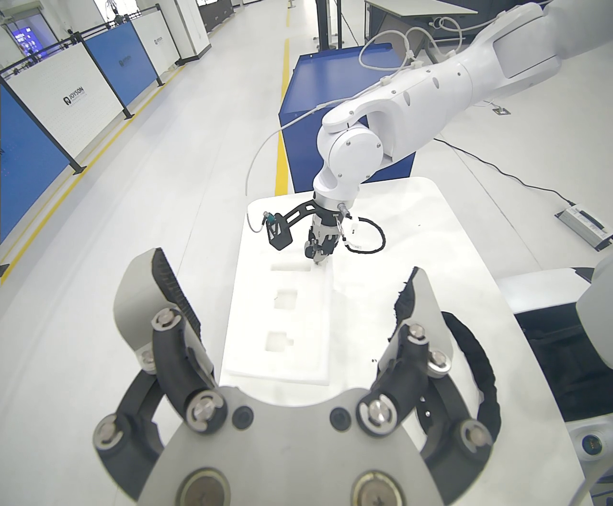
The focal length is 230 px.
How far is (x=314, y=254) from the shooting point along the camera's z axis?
50.2cm

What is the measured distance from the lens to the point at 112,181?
7.629 ft

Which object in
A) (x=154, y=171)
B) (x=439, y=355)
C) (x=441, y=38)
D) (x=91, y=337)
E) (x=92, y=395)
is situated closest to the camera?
(x=439, y=355)

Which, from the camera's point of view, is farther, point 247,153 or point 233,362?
point 247,153

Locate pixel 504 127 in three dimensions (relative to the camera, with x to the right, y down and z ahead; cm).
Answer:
(176.0, -107.9, 177.5)

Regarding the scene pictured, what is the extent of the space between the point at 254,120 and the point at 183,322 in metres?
2.922

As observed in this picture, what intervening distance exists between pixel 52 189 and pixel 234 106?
7.795 feet

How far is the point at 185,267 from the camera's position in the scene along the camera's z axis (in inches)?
57.45

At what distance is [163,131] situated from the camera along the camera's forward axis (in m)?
2.840

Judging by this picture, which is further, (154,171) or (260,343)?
(154,171)

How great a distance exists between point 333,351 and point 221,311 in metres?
0.913

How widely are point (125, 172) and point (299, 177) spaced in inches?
97.85

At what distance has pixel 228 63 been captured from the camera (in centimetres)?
415.5

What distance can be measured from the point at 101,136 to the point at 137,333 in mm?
4382

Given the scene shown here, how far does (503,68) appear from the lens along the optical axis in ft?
0.861

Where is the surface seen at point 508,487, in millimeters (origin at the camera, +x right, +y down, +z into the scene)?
(316, 338, 285)

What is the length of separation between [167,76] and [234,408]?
6.326 meters

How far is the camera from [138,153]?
2.611 meters

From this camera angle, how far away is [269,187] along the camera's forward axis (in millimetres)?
1795

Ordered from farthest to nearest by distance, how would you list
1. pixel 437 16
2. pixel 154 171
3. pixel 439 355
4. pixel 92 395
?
pixel 154 171 > pixel 437 16 > pixel 92 395 > pixel 439 355

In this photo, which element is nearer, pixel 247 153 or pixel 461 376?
pixel 461 376

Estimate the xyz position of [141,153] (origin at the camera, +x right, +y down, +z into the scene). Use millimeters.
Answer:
(-1776, -1211, 2587)

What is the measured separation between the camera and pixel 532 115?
181.7cm
